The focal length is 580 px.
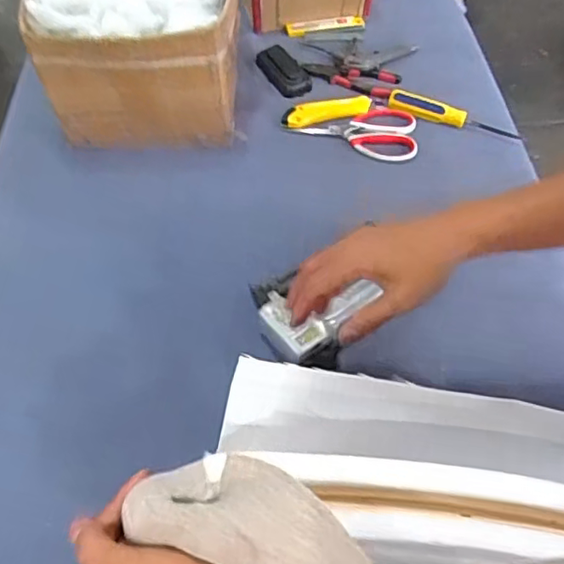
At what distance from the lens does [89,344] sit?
647 millimetres

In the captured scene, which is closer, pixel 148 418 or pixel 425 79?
pixel 148 418

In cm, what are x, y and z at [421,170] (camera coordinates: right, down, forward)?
(19.6, -15.9, 80.6)

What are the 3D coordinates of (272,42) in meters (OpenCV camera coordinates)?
(-0.016, -0.402, 0.938)

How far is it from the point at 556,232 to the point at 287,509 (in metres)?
0.278

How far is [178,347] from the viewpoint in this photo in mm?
653

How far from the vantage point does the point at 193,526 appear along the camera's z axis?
348mm

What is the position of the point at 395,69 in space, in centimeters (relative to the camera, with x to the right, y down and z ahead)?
(18.1, -34.1, 89.8)

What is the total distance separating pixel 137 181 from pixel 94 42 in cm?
18.2

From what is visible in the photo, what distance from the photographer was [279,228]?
2.491 ft

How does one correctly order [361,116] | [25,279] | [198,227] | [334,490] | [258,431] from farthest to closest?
[361,116], [198,227], [25,279], [258,431], [334,490]

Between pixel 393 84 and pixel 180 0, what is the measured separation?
36.0 cm

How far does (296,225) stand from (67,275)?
0.292 metres

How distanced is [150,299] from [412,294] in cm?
34.6

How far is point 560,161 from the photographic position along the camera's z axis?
185.4cm

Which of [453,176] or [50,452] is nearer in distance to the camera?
[50,452]

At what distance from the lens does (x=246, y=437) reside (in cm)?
41.1

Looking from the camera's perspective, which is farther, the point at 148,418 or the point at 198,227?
the point at 198,227

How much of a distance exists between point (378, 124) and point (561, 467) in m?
0.547

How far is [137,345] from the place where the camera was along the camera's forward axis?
25.61 inches

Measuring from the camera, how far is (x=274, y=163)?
797mm

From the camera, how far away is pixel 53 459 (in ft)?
1.929

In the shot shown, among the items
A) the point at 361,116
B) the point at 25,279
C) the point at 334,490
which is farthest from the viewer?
the point at 361,116
